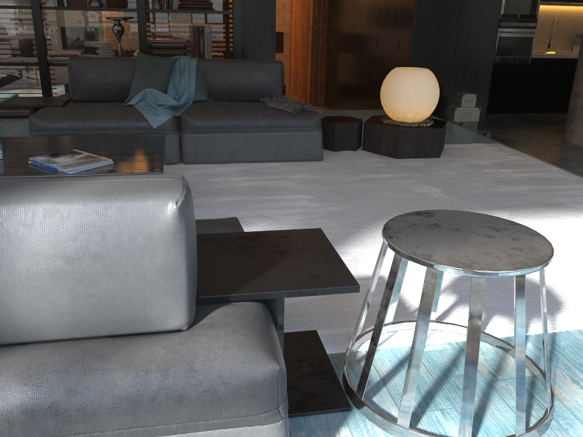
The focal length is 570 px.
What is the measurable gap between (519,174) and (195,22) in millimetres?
3877

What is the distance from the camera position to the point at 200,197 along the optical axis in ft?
10.9

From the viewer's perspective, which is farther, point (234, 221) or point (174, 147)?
point (174, 147)

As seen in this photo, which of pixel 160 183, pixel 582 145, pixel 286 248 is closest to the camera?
pixel 160 183

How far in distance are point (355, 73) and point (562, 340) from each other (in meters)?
6.58

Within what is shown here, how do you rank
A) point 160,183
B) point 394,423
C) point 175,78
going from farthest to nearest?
point 175,78 > point 394,423 > point 160,183

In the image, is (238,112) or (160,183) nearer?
(160,183)

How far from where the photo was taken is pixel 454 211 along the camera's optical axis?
1746 millimetres

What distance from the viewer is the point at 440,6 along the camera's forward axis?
6.06 m

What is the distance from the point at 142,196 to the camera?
46.1 inches

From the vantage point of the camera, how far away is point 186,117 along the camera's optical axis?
3962mm

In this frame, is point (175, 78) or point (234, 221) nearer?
point (234, 221)

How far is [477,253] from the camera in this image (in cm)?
144

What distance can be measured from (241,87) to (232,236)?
2951 millimetres

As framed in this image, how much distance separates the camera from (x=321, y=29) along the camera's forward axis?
947 cm

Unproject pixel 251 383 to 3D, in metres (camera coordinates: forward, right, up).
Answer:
(1.15, -0.08, -0.34)

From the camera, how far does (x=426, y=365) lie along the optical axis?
1.79m

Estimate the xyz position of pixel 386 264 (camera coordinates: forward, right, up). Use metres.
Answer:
(2.50, 0.42, -0.21)

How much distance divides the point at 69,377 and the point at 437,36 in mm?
5903

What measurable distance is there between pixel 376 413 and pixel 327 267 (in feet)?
1.35

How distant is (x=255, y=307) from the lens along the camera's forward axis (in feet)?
4.54

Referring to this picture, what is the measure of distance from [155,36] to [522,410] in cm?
569

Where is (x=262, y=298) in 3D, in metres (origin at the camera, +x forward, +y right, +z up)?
(1.40, -0.07, -0.20)
